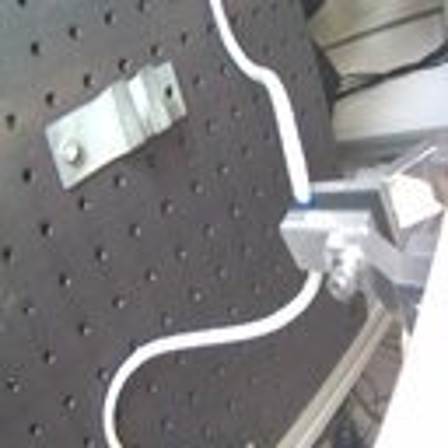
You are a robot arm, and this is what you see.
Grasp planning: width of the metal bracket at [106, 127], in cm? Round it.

Approx. 3 cm

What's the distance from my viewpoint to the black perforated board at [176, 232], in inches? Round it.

Approx. 10 in

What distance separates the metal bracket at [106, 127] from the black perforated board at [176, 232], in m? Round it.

Approx. 0.07 m

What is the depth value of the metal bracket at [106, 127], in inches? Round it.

Approx. 8 in

